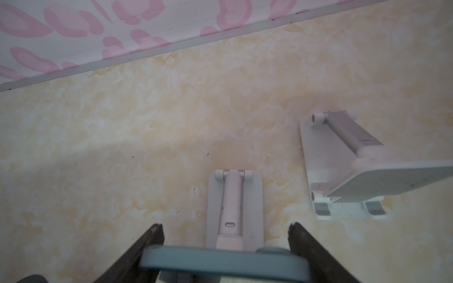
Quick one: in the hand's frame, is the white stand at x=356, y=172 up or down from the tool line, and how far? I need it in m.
0.026 up
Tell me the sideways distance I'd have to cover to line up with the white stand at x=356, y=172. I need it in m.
0.085 right
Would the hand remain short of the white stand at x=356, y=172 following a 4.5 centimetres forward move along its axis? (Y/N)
N.
